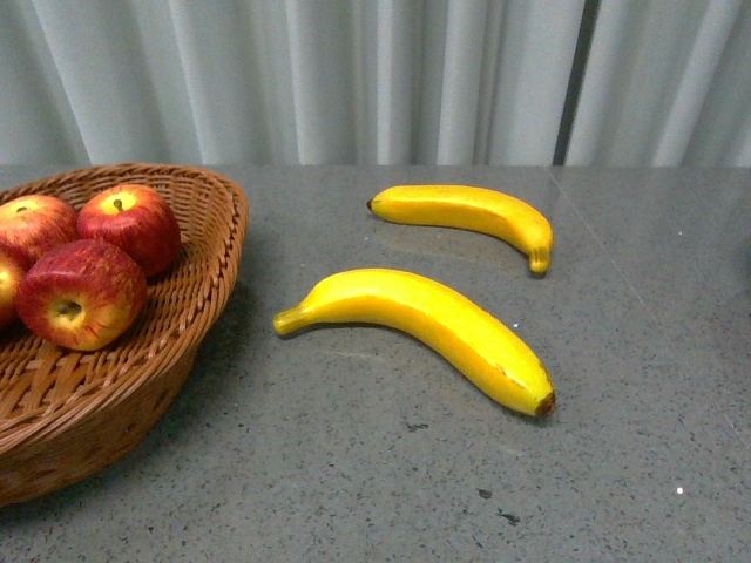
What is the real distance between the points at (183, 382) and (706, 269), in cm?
45.1
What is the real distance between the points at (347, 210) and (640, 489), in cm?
37.6
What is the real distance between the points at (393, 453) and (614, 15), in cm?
57.1
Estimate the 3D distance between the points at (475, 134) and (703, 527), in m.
0.54
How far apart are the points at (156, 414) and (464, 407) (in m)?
0.18
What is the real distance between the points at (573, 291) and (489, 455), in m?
0.19
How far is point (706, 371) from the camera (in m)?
0.31
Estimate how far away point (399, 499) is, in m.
0.24
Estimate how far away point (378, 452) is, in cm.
25.9
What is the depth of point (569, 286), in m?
0.39
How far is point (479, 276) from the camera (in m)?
0.41
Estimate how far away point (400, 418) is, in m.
0.28
